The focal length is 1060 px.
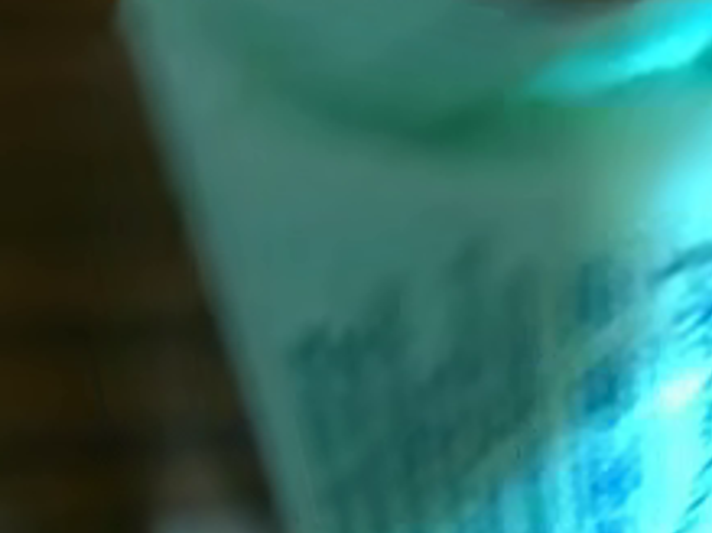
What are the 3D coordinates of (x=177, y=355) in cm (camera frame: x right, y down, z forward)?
(-1.4, 0.7, 8.1)

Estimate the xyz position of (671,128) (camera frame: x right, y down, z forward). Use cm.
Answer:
(2.3, -1.0, 8.1)

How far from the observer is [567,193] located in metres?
0.08

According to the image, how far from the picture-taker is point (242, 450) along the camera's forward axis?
8.6 cm

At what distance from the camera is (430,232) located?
0.263 feet

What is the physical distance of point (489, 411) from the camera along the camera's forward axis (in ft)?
0.28

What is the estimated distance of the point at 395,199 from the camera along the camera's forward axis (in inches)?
3.11

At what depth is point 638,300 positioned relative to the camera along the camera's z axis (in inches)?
3.28

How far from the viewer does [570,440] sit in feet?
0.28

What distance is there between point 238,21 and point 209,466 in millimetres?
35

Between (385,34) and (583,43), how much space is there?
15 mm

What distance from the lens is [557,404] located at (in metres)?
0.09

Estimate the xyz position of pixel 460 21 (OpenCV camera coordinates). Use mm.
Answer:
(7, -17, 78)

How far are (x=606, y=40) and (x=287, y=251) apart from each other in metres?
0.03

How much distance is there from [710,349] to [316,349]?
0.105 ft

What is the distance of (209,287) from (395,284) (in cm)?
1.4

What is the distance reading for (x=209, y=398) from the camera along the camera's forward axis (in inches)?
3.27
